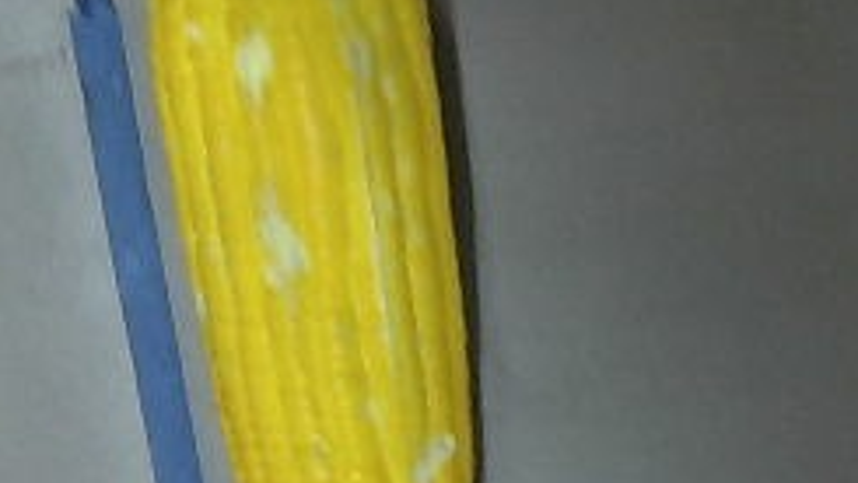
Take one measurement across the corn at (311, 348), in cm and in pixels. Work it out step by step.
Real size ≈ 4.8 cm
Opposite edges: (212, 363), (465, 327)
Size in the image = √((465 − 212)² + (363 − 327)²) = 256 px
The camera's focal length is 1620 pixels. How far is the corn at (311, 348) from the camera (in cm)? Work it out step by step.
Distance from the camera = focal length × real size / size in the image = 1620 × 4.8 / 256 = 30.4 cm
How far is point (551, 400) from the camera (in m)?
0.343
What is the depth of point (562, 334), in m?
0.339
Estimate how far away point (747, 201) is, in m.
0.331
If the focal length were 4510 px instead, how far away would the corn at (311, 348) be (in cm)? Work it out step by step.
Distance from the camera = focal length × real size / size in the image = 4510 × 4.8 / 256 = 84.6 cm
